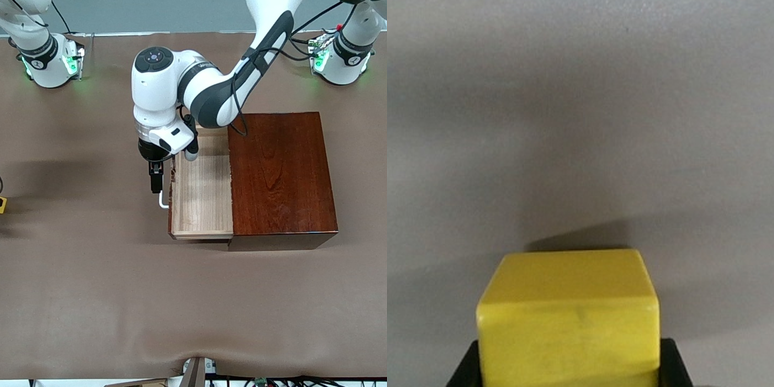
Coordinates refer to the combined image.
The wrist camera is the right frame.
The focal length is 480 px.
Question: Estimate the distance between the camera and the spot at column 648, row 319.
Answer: Roughly 0.137 m.

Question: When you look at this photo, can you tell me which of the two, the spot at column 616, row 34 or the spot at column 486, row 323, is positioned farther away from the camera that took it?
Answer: The spot at column 616, row 34.

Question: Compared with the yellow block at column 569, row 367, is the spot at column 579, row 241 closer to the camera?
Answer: No.

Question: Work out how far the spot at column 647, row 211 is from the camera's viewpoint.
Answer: Roughly 0.186 m.

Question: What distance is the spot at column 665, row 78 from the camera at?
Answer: Roughly 0.168 m.

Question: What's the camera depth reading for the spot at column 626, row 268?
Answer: Roughly 0.162 m.

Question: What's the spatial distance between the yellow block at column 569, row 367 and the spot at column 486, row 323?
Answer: Roughly 0.027 m.

